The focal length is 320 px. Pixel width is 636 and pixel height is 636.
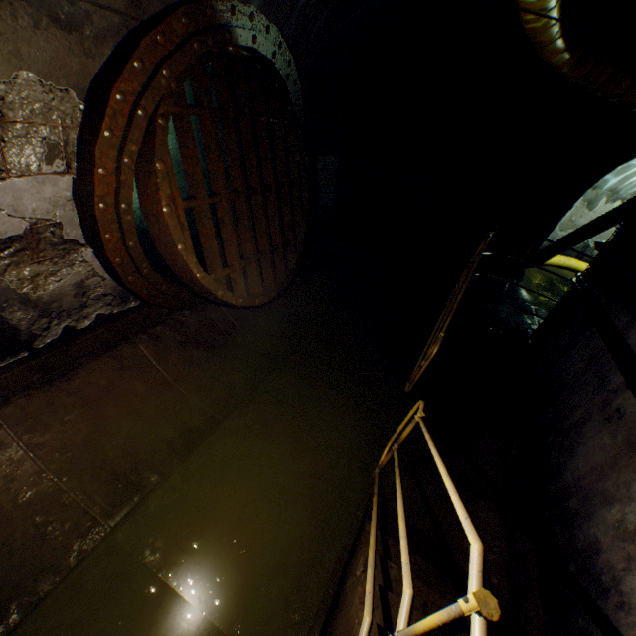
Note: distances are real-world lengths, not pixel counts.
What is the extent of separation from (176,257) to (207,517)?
229 cm

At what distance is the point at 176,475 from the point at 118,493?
48 centimetres

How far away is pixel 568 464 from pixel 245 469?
308cm

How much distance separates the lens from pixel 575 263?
11875mm

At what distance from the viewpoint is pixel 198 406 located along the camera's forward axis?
347cm

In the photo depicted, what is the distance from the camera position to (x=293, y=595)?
2.55m

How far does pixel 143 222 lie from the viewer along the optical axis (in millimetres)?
5004

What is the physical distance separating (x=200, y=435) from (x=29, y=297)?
74.3 inches

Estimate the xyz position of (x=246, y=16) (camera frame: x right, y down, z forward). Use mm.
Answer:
(-610, -2590, 2730)

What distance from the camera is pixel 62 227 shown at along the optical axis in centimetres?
249

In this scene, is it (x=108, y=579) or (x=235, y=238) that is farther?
(x=235, y=238)

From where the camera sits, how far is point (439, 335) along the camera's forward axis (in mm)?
4062

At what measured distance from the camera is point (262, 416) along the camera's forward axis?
377cm

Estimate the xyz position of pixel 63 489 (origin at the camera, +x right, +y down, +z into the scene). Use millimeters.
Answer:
(-2026, 1362, 2527)

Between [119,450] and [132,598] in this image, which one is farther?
[119,450]

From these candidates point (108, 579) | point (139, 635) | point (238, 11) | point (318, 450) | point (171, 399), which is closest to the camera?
point (139, 635)

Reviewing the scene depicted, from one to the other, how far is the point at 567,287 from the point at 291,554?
42.6 ft

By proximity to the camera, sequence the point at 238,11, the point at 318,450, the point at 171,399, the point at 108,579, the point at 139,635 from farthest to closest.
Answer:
the point at 318,450, the point at 171,399, the point at 238,11, the point at 108,579, the point at 139,635

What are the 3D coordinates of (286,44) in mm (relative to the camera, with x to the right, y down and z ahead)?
(-333, -2909, 3379)

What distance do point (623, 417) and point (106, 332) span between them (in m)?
4.79

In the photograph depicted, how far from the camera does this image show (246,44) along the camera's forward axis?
9.20 ft

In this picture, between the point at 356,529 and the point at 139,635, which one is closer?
the point at 139,635

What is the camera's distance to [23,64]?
1.83 meters
